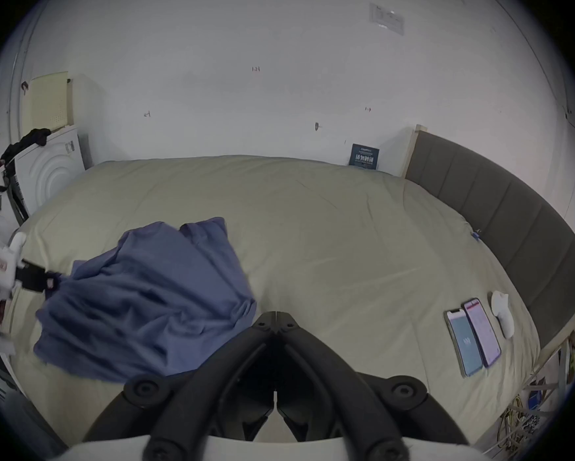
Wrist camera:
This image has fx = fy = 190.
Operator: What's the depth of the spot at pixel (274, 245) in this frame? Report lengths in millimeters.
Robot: 357
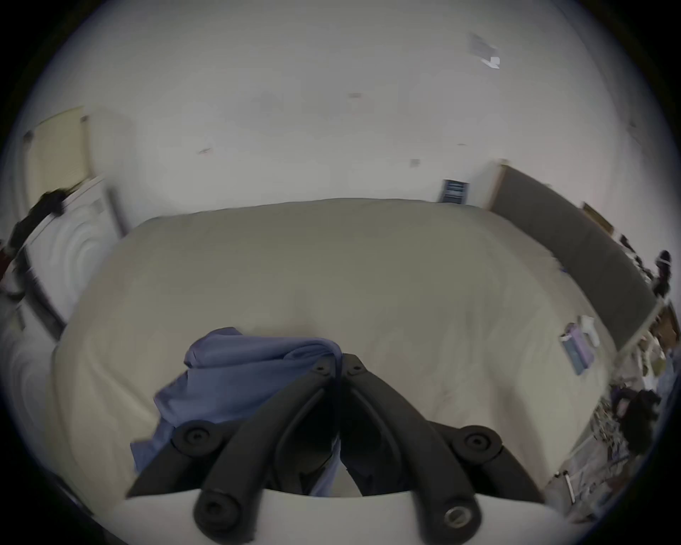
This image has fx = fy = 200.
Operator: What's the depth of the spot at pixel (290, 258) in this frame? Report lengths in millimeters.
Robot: 508
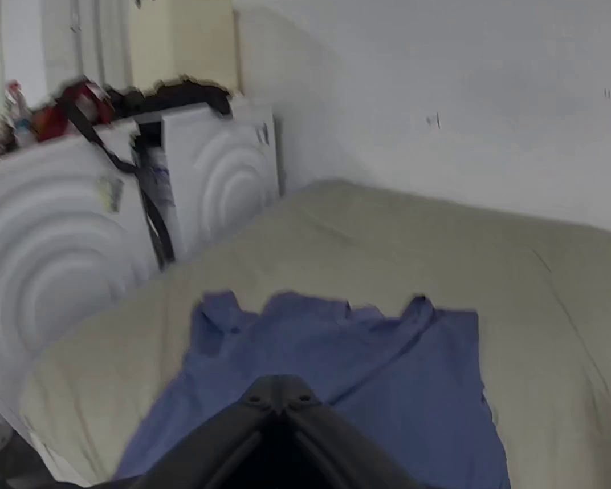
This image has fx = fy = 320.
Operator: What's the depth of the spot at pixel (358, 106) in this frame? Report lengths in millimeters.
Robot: 1146
